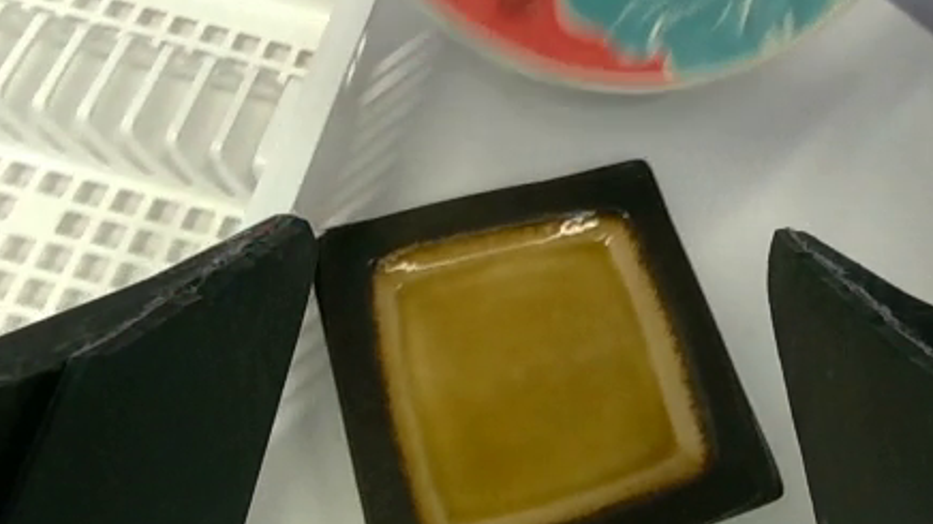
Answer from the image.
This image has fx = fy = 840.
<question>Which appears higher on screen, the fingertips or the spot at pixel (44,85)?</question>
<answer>the spot at pixel (44,85)</answer>
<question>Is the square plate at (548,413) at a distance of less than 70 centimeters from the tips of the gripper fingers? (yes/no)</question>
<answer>yes</answer>
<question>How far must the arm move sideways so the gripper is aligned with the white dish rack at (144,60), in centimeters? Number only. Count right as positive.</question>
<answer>-24.9</answer>
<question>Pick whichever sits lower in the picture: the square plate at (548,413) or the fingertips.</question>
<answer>the square plate at (548,413)</answer>
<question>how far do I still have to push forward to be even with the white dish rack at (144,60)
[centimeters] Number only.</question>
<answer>27.2</answer>
